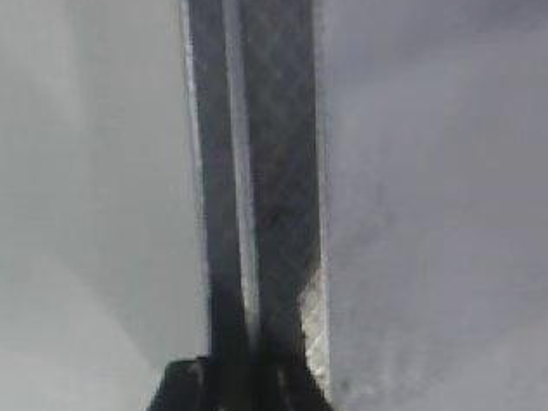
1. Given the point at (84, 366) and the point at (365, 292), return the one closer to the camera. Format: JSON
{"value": "point at (365, 292)"}
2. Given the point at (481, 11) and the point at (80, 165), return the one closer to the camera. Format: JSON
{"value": "point at (481, 11)"}
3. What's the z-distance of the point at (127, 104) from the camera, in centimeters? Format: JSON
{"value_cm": 13.8}
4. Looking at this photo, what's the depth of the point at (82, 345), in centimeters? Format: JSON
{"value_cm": 15.3}
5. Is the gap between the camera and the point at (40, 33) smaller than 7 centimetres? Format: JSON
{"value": false}
